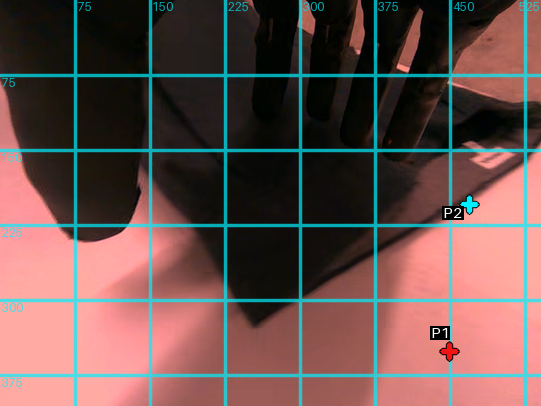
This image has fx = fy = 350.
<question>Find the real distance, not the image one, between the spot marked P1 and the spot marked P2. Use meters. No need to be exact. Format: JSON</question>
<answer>{"value_m": 0.12}</answer>
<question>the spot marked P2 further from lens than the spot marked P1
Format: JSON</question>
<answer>{"value": true}</answer>
